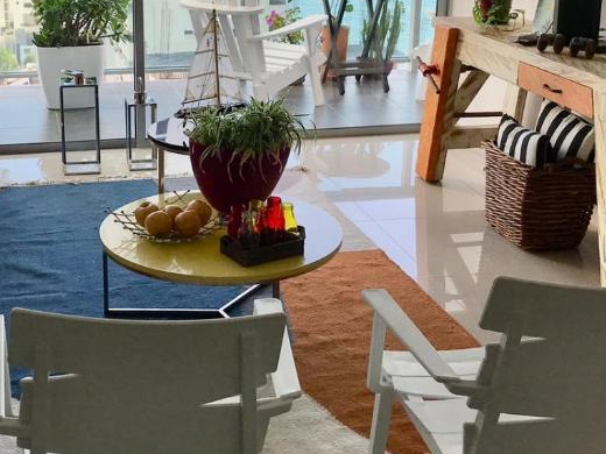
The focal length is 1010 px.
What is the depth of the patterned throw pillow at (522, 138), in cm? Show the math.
Opposite edges: (497, 128), (548, 158)
Actual size ~ 22.7 cm
Size in pixels = sqrt((548 - 497)**2 + (158 - 128)**2) = 59 px
Depth = focal length * actual size / size in pixels = 1010 * 22.7 / 59 = 388.6 cm
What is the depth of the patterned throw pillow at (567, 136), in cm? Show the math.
Opposite edges: (557, 103), (557, 160)
Actual size ~ 21.8 cm
Size in pixels = 160 - 103 = 57 px
Depth = focal length * actual size / size in pixels = 1010 * 21.8 / 57 = 386.3 cm
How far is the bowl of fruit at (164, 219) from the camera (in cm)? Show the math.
Opposite edges: (116, 221), (213, 208)
Actual size ~ 27.3 cm
Size in pixels = sqrt((213 - 116)**2 + (221 - 208)**2) = 98 px
Depth = focal length * actual size / size in pixels = 1010 * 27.3 / 98 = 281.4 cm
